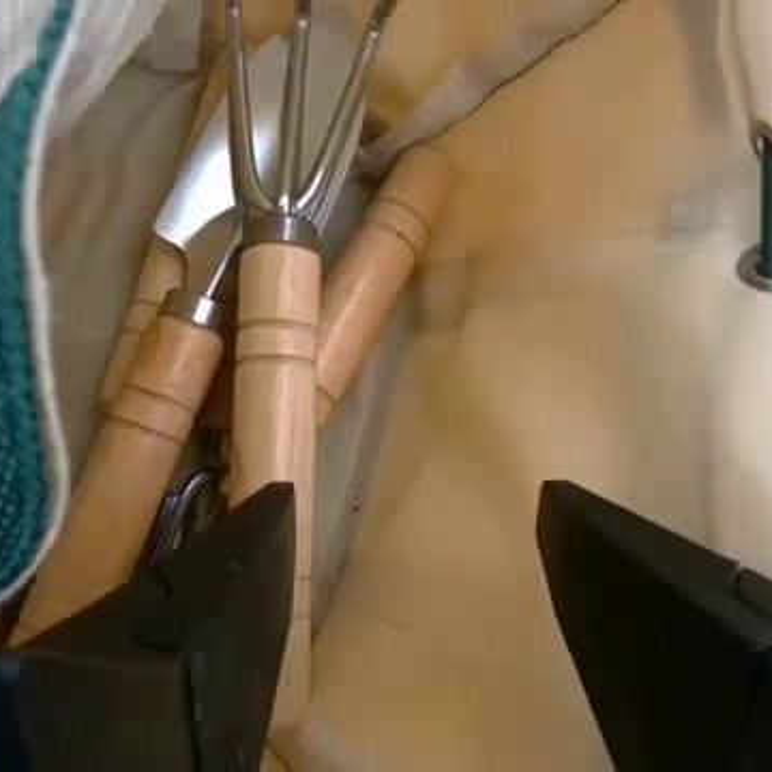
Operator: In this wrist-cam shot, should you move up or down to point straight at the hand rake located at (271, 322)?
[1] down
[2] up
Robot: 2
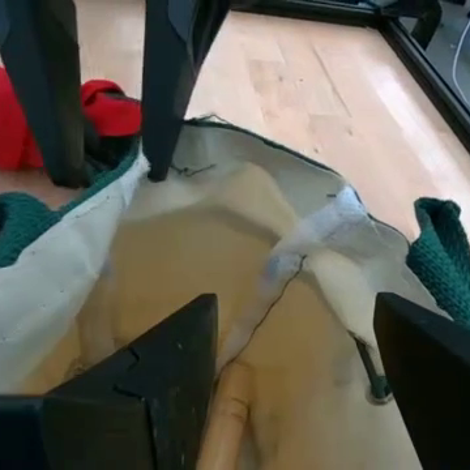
Operator: In this wrist-cam shot, should you move up or down to point straight at the bag located at (213, 196)?
[1] down
[2] up
Robot: 2
